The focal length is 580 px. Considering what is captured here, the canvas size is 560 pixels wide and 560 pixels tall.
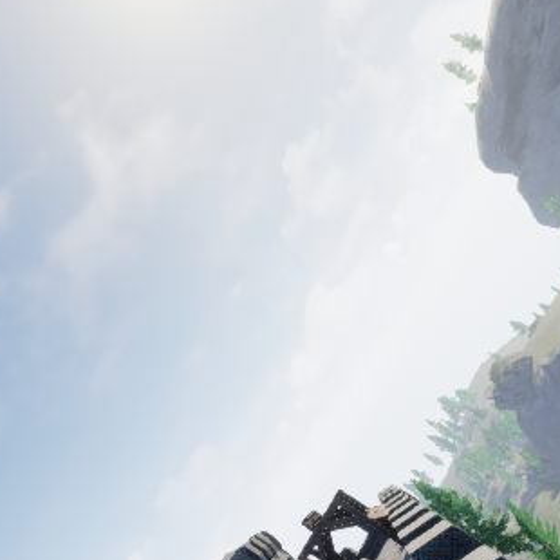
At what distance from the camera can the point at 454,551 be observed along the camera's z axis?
538 inches

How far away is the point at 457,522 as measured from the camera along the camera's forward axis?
135 feet

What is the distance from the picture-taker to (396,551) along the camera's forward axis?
30.1m

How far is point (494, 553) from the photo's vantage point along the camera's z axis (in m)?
9.49
